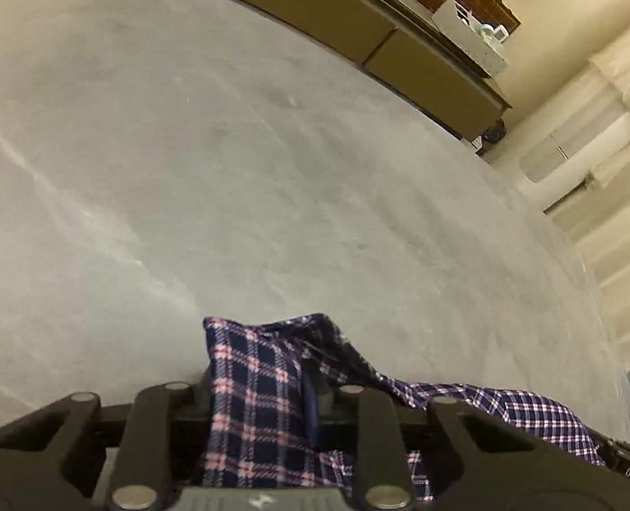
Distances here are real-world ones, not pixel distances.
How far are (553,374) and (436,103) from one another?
1.236m

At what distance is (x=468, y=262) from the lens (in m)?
0.318

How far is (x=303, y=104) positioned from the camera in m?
0.288

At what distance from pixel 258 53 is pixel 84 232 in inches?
8.63

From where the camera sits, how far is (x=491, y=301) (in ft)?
1.024

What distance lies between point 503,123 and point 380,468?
1.964 metres

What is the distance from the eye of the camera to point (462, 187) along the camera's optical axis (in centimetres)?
40.0

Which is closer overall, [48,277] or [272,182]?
[48,277]

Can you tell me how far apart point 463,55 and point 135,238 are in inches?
54.96

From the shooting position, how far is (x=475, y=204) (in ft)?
1.313

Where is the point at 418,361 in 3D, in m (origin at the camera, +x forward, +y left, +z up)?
(0.218, -0.056, -0.056)

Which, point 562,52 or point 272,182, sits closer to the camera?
point 272,182

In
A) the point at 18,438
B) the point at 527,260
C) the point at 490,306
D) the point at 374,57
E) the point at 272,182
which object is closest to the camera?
the point at 18,438

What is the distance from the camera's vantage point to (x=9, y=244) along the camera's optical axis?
0.117 meters

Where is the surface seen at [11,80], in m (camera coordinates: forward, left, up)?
(0.148, 0.137, 0.085)

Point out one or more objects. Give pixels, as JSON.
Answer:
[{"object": "shirt", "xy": [254, 399]}]

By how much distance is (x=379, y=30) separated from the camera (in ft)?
3.768

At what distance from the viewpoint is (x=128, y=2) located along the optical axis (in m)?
0.239
